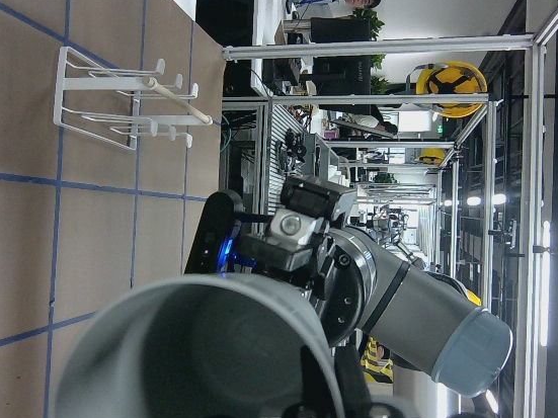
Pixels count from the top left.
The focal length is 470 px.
Pixel (241, 98) has a depth from the camera of 85.0 inches.
The range from the camera to pixel (121, 138) is 37.7 inches.
In this image, the depth of pixel (33, 28) is roughly 28.4 inches.
The camera is separated from pixel (52, 182) by 30.6 inches.
Relative to the camera, pixel (97, 368) sits at a depth of 6.0 inches.
Along the optical axis, pixel (160, 188) is offset behind pixel (66, 209) by 12.3 inches.
